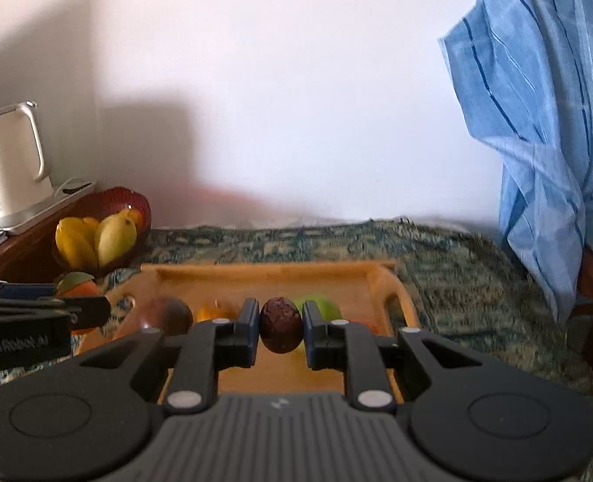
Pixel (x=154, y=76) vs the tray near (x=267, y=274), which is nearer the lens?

the tray near (x=267, y=274)

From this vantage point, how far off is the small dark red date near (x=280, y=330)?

11.8 cm

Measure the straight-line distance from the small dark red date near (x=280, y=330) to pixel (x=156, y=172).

70.9 cm

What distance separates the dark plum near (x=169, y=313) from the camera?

32.8 cm

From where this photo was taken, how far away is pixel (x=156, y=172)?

71.7 cm

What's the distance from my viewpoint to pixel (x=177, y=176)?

71.8 cm

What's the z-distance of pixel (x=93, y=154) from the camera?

70.5 cm

